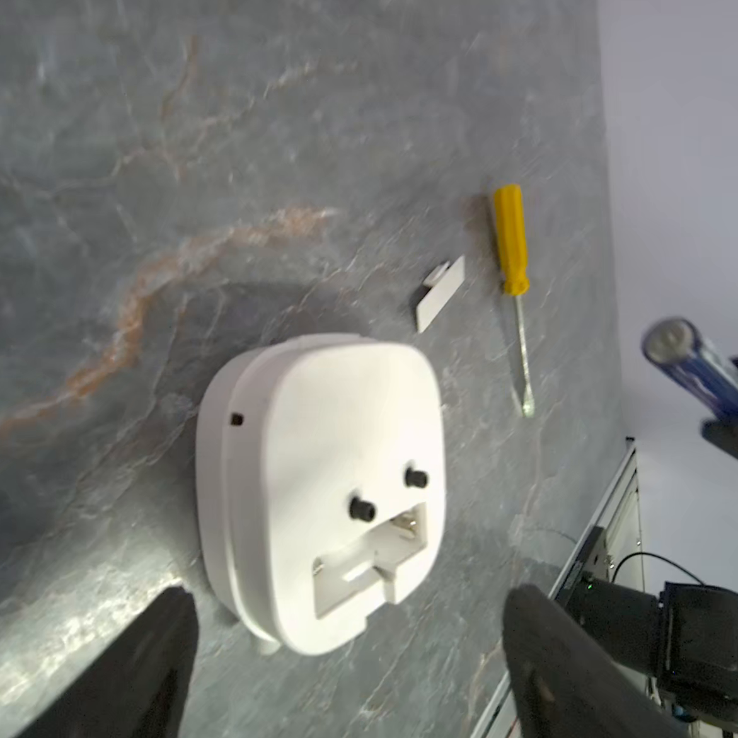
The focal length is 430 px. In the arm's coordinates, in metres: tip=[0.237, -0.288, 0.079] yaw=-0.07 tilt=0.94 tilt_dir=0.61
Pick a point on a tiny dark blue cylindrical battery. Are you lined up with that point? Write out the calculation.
Tiny dark blue cylindrical battery: at (676, 348)
Where the gripper would land, going straight down: (270, 573)
Gap right in the picture ~ 0.071 m
Gap up in the picture ~ 0.056 m
Picture right, in the arm's axes = (cos(yaw), sin(yaw)) = (cos(-0.07), sin(-0.07)) = (0.998, -0.070)
Picture up, in the arm's axes = (-sin(yaw), cos(yaw)) = (0.070, 0.998)
Move = gap right * picture right + gap up * picture up = 0.071 * (0.998, -0.070) + 0.056 * (0.070, 0.998) = (0.075, 0.051) m
New position = tip + move = (0.237, -0.288) + (0.075, 0.051) = (0.312, -0.237) m
Length of the move = sqrt(0.075**2 + 0.051**2) = 0.091 m
Lined up (within 0.02 m)? 0.091 >= 0.02, so no
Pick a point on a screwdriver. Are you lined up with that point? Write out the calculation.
Screwdriver: at (508, 198)
Where the gripper would land, going straight down: (270, 573)
Gap right in the picture ~ 0.195 m
Gap up in the picture ~ 0.163 m
Picture right, in the arm's axes = (cos(yaw), sin(yaw)) = (cos(-0.07), sin(-0.07)) = (0.998, -0.070)
Picture up, in the arm's axes = (-sin(yaw), cos(yaw)) = (0.070, 0.998)
Move = gap right * picture right + gap up * picture up = 0.195 * (0.998, -0.070) + 0.163 * (0.070, 0.998) = (0.206, 0.149) m
New position = tip + move = (0.237, -0.288) + (0.206, 0.149) = (0.443, -0.139) m
Length of the move = sqrt(0.206**2 + 0.149**2) = 0.254 m
Lined up (within 0.02 m)? 0.254 >= 0.02, so no
